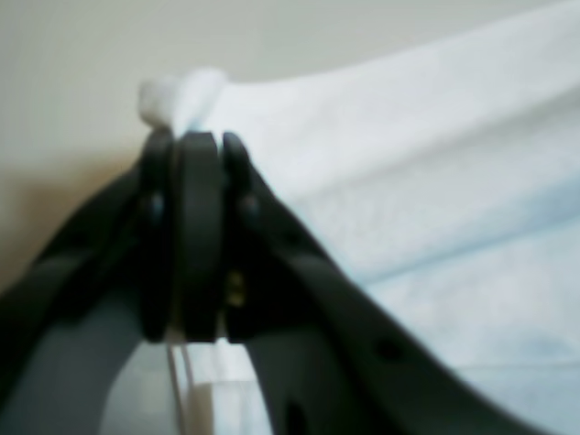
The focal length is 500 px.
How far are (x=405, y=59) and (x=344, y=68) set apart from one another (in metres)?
0.021

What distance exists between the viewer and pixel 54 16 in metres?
0.196

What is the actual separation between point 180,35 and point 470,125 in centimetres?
11.1

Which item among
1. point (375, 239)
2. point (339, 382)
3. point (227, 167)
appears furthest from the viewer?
point (375, 239)

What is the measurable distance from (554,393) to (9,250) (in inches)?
7.94

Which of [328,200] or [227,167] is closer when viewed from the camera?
[227,167]

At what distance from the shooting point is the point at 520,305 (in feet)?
0.572

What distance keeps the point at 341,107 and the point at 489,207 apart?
0.056 metres

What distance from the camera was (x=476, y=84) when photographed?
0.178 meters

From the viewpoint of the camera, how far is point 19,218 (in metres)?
0.194

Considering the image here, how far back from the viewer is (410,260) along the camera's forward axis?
6.70 inches

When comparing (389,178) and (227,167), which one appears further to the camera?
(389,178)

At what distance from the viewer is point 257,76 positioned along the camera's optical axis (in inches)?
7.46

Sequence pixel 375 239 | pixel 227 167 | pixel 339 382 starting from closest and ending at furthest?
pixel 339 382
pixel 227 167
pixel 375 239

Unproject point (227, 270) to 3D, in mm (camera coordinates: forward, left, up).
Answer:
(99, 13, -10)

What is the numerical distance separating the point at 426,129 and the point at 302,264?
4.28 inches

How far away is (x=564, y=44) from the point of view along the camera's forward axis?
180 mm

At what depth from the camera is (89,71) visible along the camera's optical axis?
0.194 meters

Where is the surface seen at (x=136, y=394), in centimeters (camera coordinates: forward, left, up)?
(18.9, 5.9, -6.9)

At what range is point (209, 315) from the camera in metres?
0.100

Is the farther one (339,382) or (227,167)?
(227,167)

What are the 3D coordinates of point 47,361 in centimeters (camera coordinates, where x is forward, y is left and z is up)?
(6.0, 3.1, -1.9)
